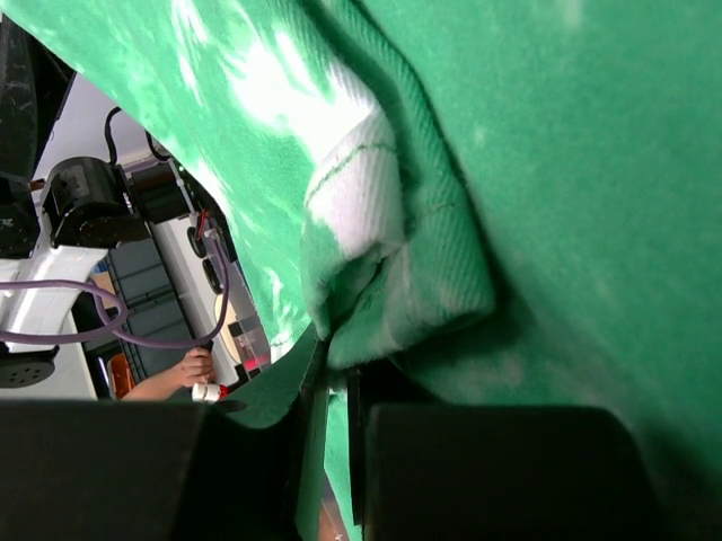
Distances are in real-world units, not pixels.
the point at [421, 200] distance from the point at [688, 436] ... 5 cm
the point at [131, 271] distance to camera ... 248 cm
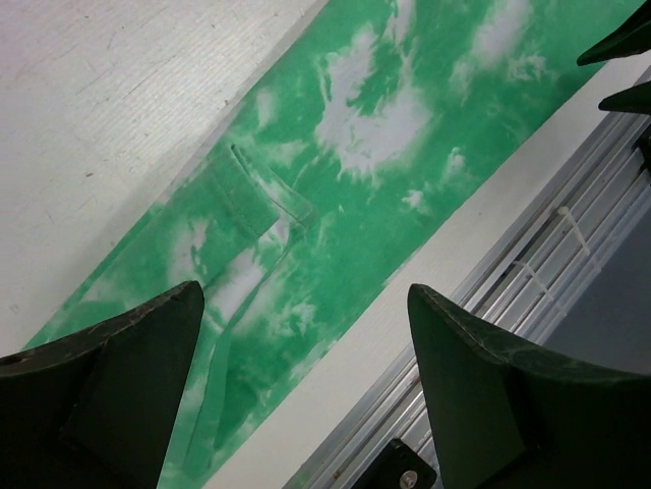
the point at [59, 382] distance from the point at [20, 437] ... 1 cm
the point at [627, 30] distance to camera ... 28 cm
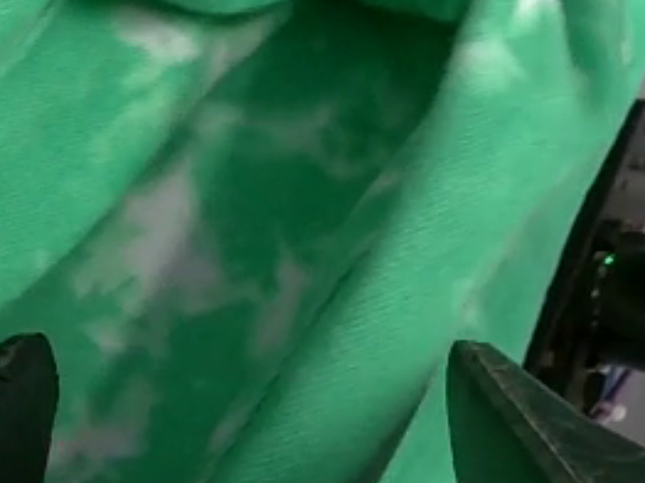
the point at [141, 410] distance from the point at [500, 109] ... 8 cm
the point at [500, 109] distance to camera ... 16 cm
